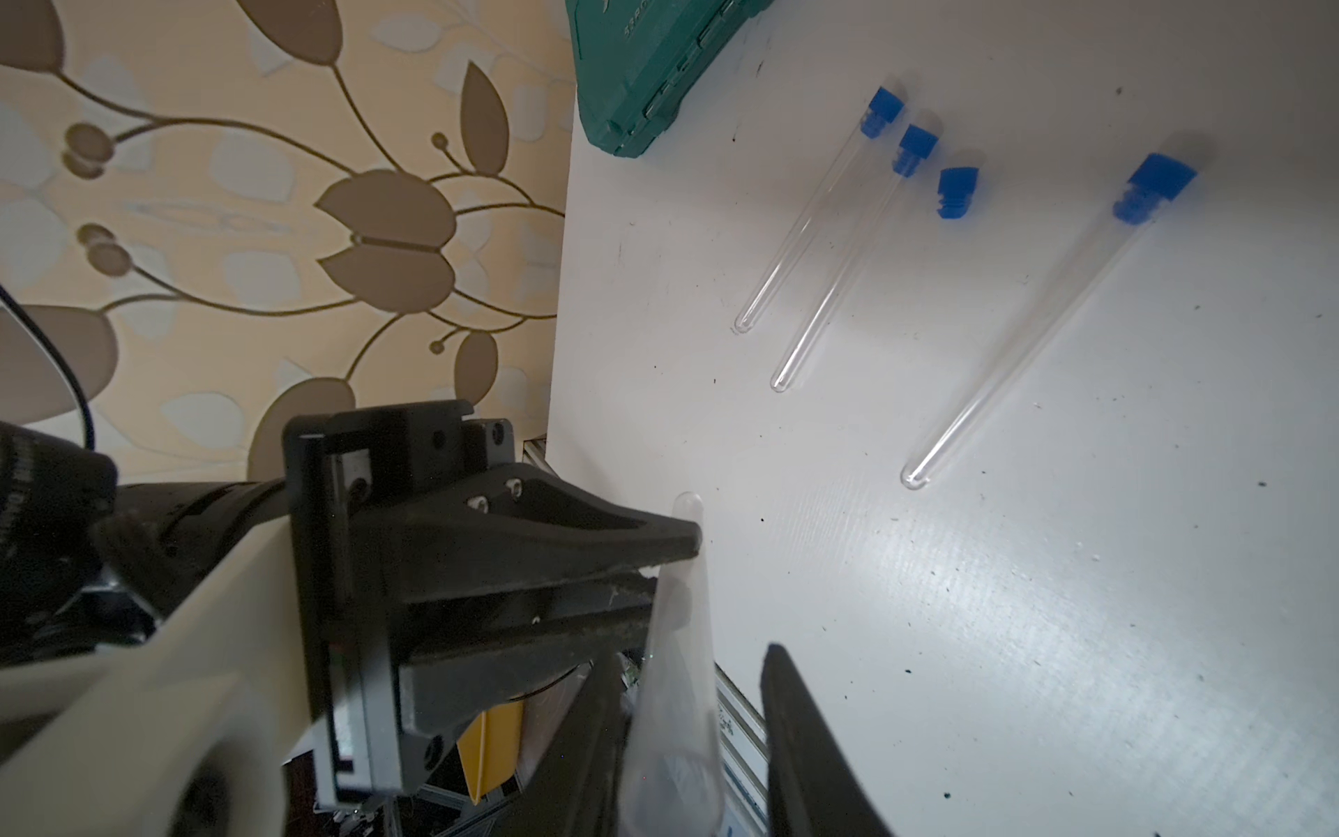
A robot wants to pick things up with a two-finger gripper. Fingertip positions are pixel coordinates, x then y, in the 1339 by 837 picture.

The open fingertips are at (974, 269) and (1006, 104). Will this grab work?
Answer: No

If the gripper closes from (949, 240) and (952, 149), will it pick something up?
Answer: Yes

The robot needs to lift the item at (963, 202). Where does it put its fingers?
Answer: [[940, 269], [969, 112]]

